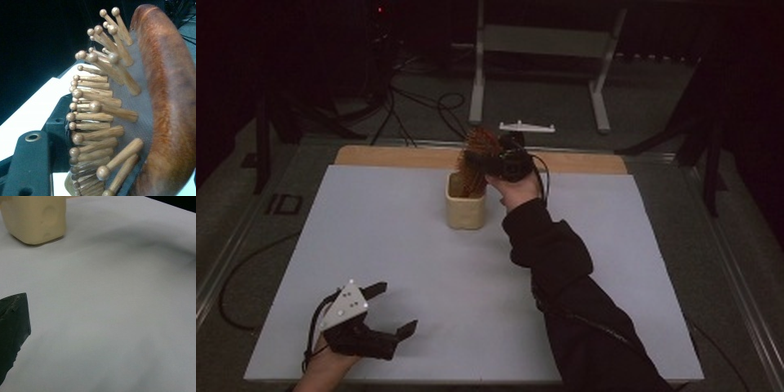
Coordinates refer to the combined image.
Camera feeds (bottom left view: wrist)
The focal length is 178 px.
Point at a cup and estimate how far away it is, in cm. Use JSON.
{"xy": [35, 215], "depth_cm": 25.3}
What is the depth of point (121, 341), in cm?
17.6
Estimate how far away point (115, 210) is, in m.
0.456
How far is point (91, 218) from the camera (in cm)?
40.1
